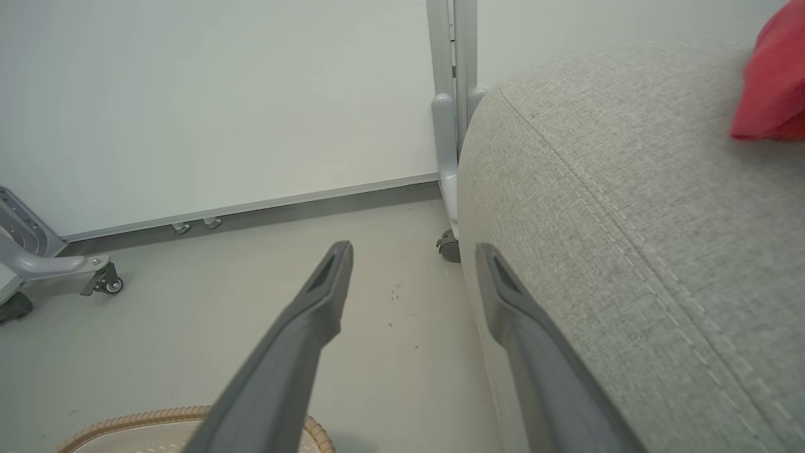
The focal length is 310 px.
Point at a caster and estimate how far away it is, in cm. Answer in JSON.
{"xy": [448, 243], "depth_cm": 53.7}
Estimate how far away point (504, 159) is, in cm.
22.5
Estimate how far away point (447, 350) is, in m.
0.433
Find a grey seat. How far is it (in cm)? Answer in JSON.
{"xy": [638, 211], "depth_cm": 12.8}
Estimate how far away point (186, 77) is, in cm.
51.2
